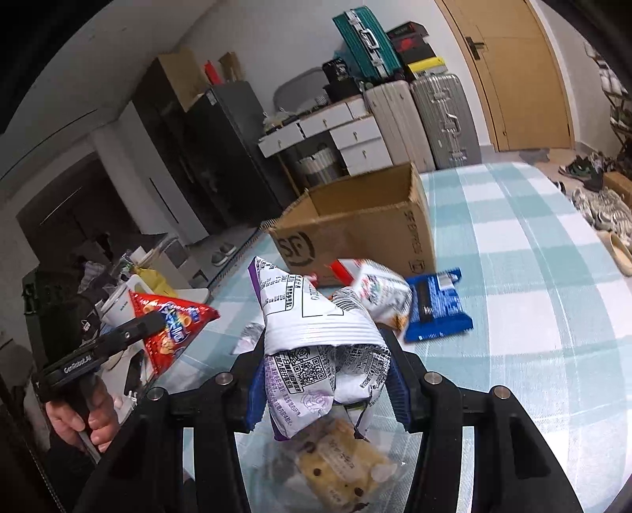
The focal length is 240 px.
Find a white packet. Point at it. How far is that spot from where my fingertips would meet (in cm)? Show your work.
Where the fingertips would meet: pixel (328, 339), depth ≈ 12.9 cm
White packet: pixel (303, 323), depth ≈ 10.0 cm
Forward = object depth - fingertip depth = 10.0 - 12.9 = -2.9 cm
Right of the fingertips ≈ -1.1 cm
Down from the fingertips ≈ -1.5 cm
Straight-line distance = √(forward² + right² + down²) = √((-2.9)² + (-1.1)² + (-1.5)²) = 3.4 cm
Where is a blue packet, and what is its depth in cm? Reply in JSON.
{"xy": [437, 314], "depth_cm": 23.6}
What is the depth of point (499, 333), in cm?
20.5
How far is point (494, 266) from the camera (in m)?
0.272
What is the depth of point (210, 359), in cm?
37.4
